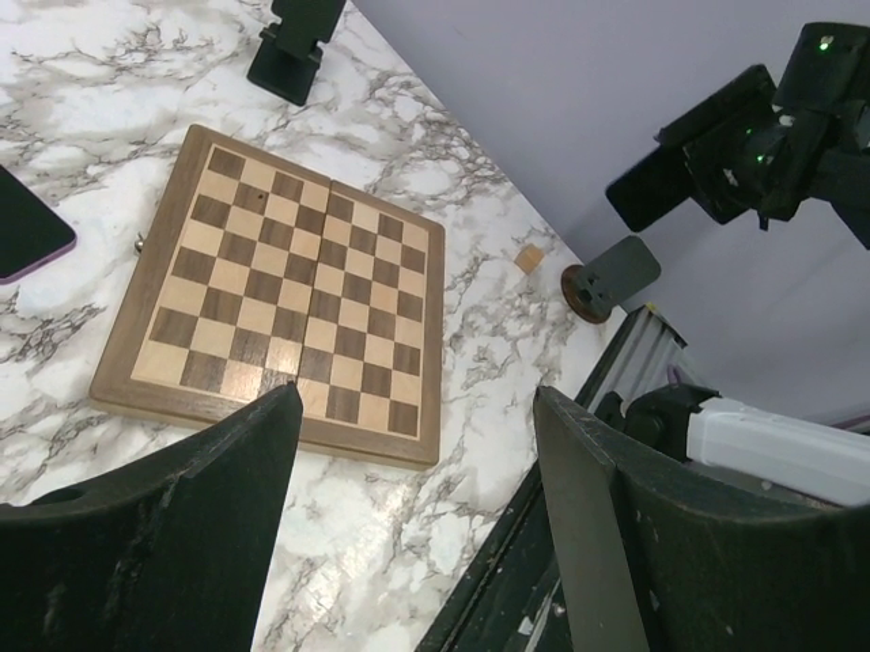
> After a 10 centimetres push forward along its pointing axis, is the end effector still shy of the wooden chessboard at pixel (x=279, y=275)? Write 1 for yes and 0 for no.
1
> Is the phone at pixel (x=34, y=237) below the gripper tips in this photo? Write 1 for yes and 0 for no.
0
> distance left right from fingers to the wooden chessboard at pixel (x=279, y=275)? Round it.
Left 14 centimetres
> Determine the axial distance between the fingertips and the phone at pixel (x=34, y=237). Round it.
Roughly 24 centimetres
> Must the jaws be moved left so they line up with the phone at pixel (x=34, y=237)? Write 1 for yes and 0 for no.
1
